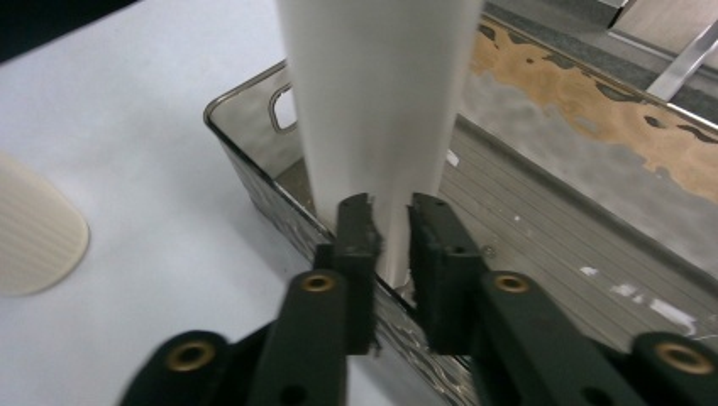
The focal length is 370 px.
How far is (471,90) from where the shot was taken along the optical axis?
0.796ft

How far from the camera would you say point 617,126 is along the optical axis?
0.604 feet

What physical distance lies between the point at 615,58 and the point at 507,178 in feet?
4.431

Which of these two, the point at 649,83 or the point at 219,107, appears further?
the point at 649,83

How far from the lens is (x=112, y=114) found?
0.278 metres

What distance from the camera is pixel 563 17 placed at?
1.354 metres

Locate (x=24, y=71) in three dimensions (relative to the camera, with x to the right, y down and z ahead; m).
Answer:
(-0.279, -0.111, 0.306)

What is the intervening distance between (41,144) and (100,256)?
117 millimetres

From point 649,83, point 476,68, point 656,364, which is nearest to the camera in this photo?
point 656,364

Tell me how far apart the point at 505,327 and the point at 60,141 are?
323 mm

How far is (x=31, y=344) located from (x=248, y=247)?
12.0 centimetres

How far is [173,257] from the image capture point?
0.215 metres

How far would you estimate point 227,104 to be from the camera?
17.6 cm

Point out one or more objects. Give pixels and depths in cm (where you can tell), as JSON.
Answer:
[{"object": "tray", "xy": [542, 220], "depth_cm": 21.8}, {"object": "white bottle", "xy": [381, 109]}]

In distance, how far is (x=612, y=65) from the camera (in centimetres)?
121.7

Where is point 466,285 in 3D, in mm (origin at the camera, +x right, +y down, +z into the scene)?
(23, 17, 77)

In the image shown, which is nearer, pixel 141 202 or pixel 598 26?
pixel 141 202

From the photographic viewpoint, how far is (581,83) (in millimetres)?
184
